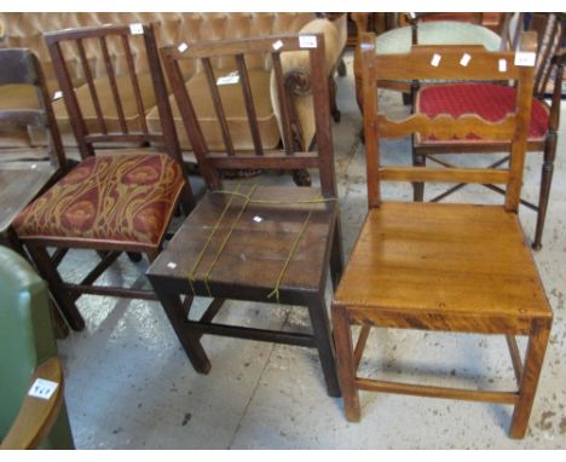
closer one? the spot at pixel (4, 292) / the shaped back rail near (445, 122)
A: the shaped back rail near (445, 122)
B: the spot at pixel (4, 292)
B

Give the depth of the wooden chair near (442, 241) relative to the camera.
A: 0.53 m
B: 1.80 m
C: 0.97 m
B

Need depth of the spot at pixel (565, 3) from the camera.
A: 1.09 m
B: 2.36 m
B

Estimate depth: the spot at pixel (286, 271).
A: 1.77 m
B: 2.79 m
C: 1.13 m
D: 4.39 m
A

